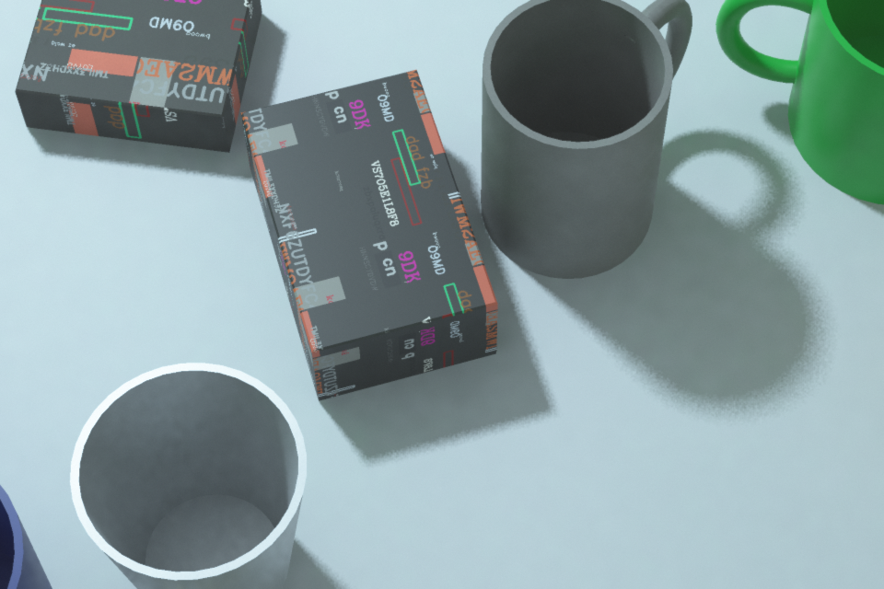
distance the cup at (192, 479) and the box at (370, 235)
Tell me briefly.
Measured in 3D, the distance from the cup at (192, 479) to the box at (370, 235) is 11.9 cm.

distance the mug at (576, 98) and the spot at (455, 579)
Tell me briefly.
Measured in 3D, the distance from the mug at (576, 98) to the spot at (455, 579) is 21.0 cm.

distance the spot at (834, 108) and the spot at (452, 333)
Tell me briefly.
Measured in 3D, the distance from the spot at (834, 108) to the spot at (452, 333) is 18.1 cm.

distance the spot at (493, 134) and the spot at (382, 32)
Tell me briefly.
Measured in 3D, the distance from the spot at (493, 134) to the spot at (382, 32) is 14.0 cm.

distance the spot at (482, 194) and the spot at (448, 406)
Tell me briefly.
Measured in 3D, the distance from the spot at (482, 194) to the spot at (448, 406) is 9.2 cm.

What's the depth to the mug at (576, 98)? Tell me briefly.
From the lens, the mug at (576, 98) is about 91.0 cm away.

